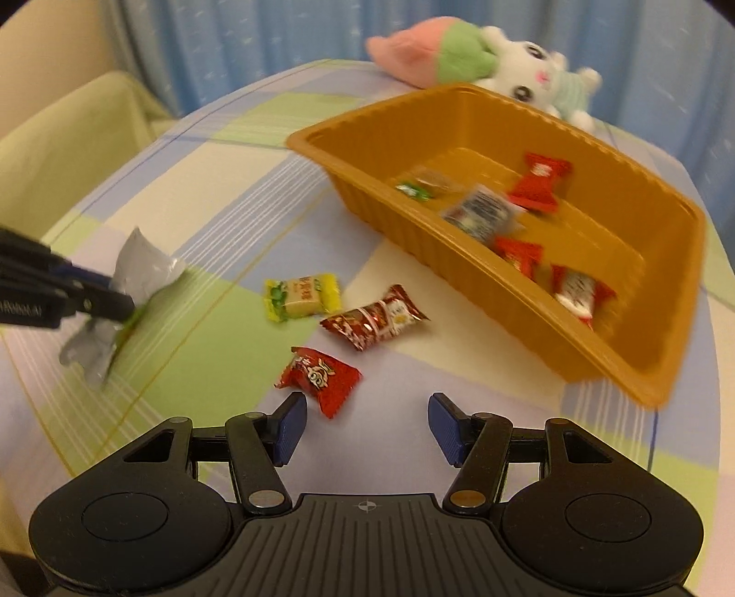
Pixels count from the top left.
Let me know the depth of the spot at (x=575, y=321). Report lengths in centimeters.
=> 12.0 cm
Find the distance between the spot at (x=416, y=97) and the camera. Report lengths in centimeters.
=> 25.7 cm
For this image, determine the depth of the spot at (x=346, y=173). Report lengths in centimeters.
=> 18.3 cm
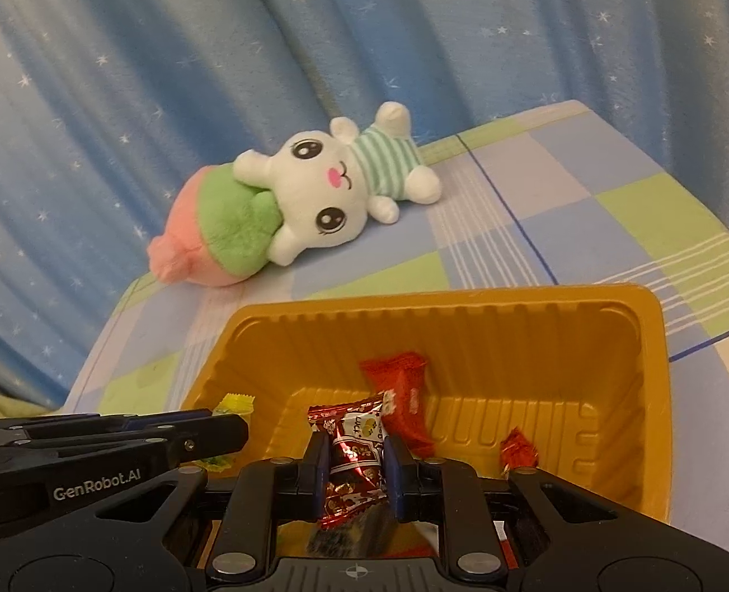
Let me know the depth of the spot at (x=590, y=44). Report lengths in centimeters.
=> 51.1 cm
Find the distance between the spot at (x=282, y=245) and the camera. Report lengths in centimeters.
=> 42.3 cm
For this image, determine the depth of the spot at (x=538, y=123). Report lengths in centimeters.
=> 45.4 cm
